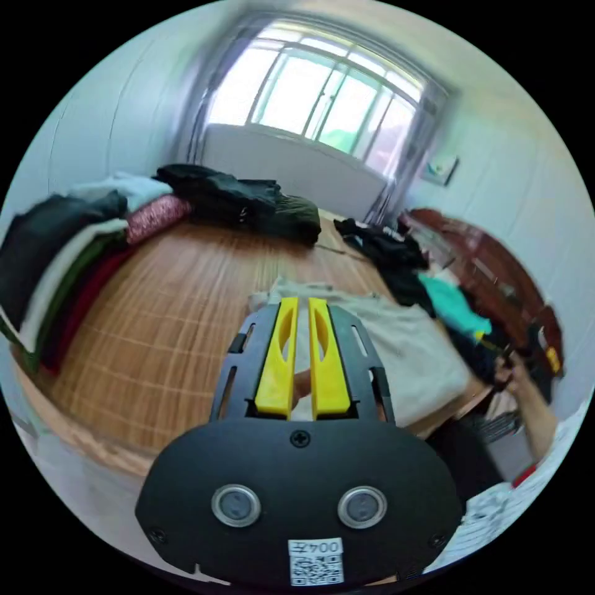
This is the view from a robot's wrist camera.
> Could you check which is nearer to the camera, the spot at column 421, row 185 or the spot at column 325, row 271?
The spot at column 325, row 271
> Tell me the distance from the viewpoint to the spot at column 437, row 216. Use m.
3.31m
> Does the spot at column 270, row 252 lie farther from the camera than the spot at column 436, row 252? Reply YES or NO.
NO
